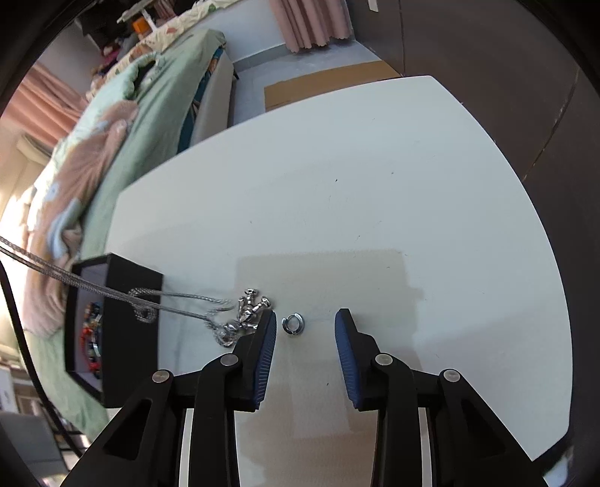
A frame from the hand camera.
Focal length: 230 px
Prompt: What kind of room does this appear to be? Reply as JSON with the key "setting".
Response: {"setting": "bedroom"}

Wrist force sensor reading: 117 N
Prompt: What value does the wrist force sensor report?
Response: 117 N

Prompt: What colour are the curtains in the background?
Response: Pink

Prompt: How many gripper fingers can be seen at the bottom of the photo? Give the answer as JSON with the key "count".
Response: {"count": 2}

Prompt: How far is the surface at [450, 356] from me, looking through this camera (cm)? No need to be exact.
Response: 10 centimeters

